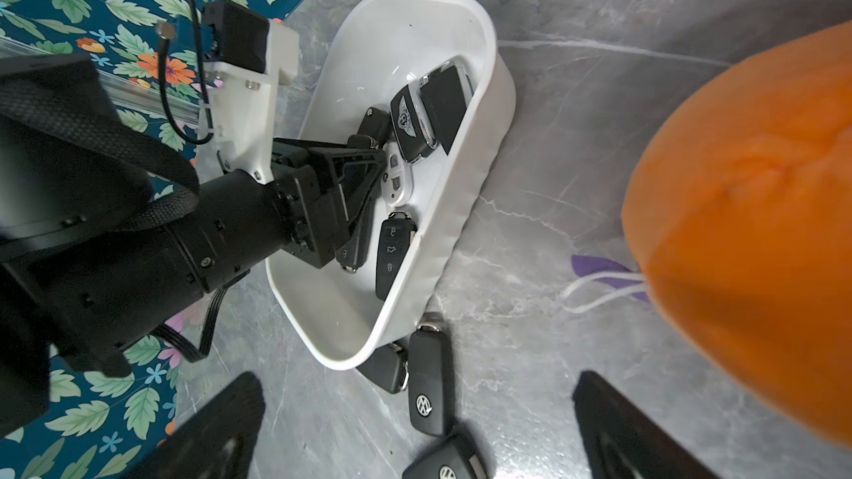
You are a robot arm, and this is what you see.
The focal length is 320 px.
From the hand's current position, the car key at <431, 387> is to the right.
From the hand's current position, the orange plush is to the right.
Seen from the wrist camera, the white storage box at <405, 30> is offset from the fingertips by 0.003 metres left.
The approach depth from the fingertips to the white storage box is about 0.234 metres.
In camera coordinates, the car key at <431, 387> has a depth of 0.224 metres.
